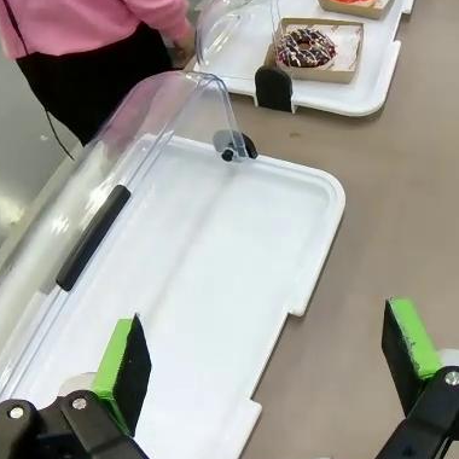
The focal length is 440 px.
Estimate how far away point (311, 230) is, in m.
0.51
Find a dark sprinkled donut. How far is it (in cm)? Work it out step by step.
Position in the image: (304, 46)
Opposite edges: (276, 47), (335, 47)
Size in pixels = 335 - 276 = 59 px
Physical size ≈ 9.3 cm
Distance = focal length × physical size / size in pixels = 440 × 9.3 / 59 = 69.4 cm
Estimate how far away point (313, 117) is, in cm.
62.1
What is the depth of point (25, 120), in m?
2.17
